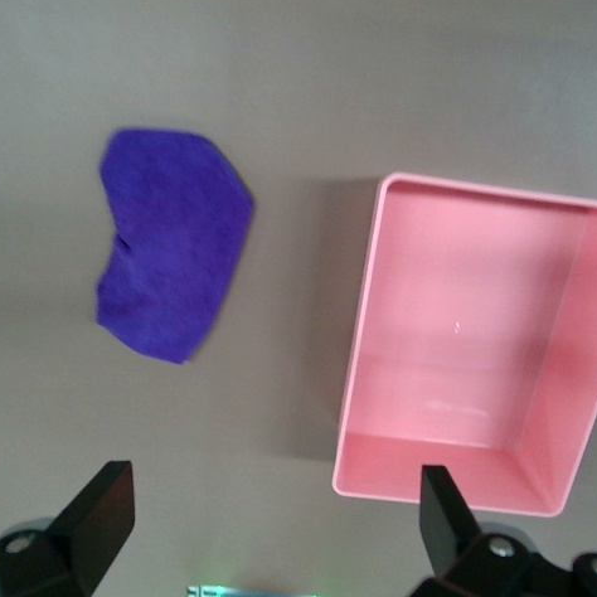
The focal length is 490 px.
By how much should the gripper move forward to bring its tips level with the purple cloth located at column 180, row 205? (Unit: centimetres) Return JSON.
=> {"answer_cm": 35.3}
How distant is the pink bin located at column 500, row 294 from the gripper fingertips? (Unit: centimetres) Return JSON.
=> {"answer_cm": 42.7}
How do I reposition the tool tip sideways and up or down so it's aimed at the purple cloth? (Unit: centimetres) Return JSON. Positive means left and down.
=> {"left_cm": 12.3, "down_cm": -11.3}
